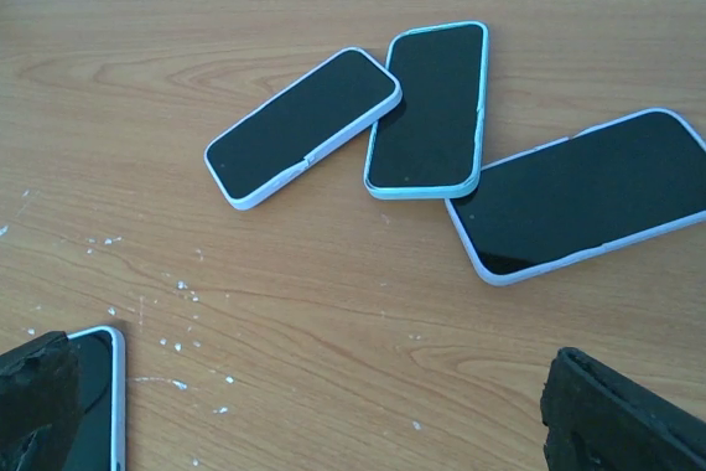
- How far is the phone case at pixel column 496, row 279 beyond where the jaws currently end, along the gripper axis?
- 15.8 centimeters
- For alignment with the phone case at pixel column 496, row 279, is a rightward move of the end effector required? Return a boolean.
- true
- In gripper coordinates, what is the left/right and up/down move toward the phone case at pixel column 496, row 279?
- right 10.5 centimeters and down 10.0 centimeters
